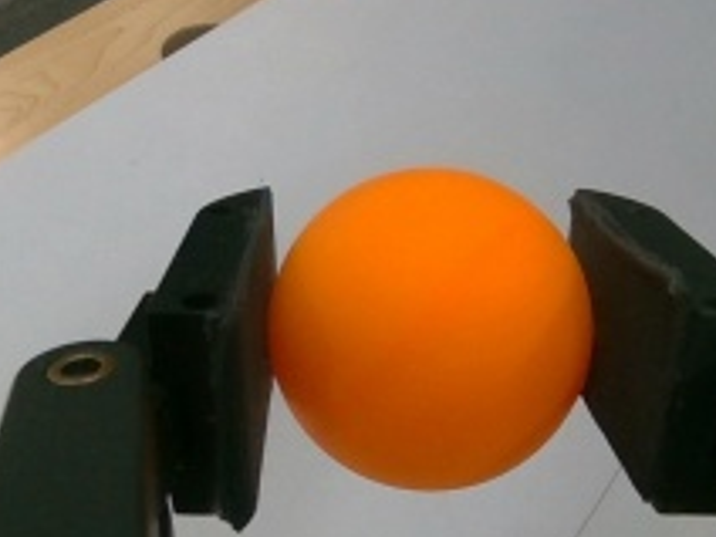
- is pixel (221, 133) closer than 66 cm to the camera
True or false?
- True
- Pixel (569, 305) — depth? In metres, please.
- 0.096 m
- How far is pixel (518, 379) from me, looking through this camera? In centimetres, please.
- 9.1 cm
